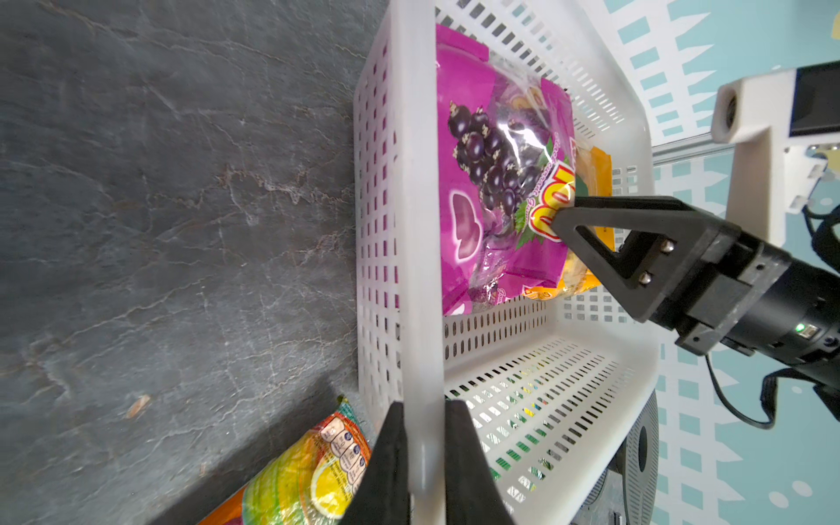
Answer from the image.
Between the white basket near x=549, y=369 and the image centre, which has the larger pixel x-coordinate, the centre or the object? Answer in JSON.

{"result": "the object"}

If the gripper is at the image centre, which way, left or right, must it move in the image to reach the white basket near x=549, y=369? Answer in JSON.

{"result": "right"}

